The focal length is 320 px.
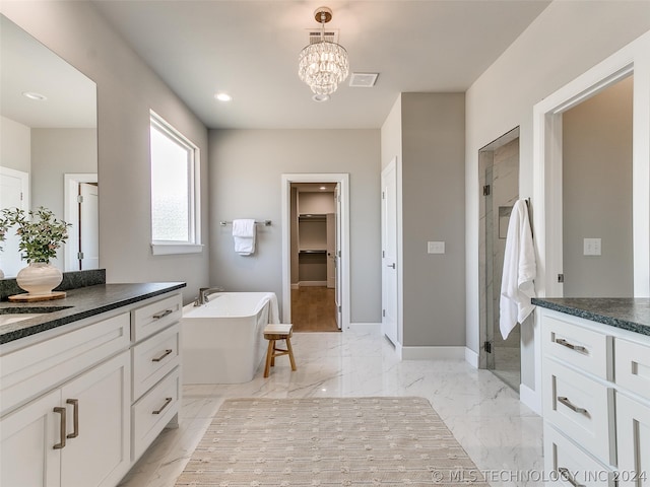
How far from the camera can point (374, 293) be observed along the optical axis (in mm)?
4141

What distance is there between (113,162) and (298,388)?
81.4 inches

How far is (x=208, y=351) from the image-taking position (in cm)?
259

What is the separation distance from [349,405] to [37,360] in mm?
1808

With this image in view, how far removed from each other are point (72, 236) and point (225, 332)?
4.12 ft

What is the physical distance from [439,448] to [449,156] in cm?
247

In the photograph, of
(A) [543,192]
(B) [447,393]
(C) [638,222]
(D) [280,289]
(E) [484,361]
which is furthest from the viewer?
(D) [280,289]

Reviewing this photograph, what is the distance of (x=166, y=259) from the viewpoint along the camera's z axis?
290cm

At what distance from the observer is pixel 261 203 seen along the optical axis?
13.6 feet

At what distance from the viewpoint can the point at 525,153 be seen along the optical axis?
2.21 meters

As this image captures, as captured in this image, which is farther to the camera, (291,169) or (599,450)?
(291,169)

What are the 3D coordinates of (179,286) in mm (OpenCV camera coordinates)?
(-841, 249, 1856)

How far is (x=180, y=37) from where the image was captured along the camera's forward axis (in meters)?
2.22

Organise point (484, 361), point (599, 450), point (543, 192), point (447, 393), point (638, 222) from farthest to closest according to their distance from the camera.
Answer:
point (484, 361)
point (447, 393)
point (543, 192)
point (638, 222)
point (599, 450)

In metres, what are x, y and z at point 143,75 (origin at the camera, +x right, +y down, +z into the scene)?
(-1.41, -1.30, 2.50)

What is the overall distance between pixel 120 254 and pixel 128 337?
1.05 metres

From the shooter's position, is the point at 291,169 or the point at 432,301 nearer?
the point at 432,301

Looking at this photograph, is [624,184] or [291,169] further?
[291,169]

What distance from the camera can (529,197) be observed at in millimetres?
2182

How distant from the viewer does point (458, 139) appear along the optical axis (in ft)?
10.3

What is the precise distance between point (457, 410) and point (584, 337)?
1.39 metres

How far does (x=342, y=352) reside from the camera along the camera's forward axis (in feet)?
11.0

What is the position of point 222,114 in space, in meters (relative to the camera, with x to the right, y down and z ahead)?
(-1.14, -1.45, 3.61)
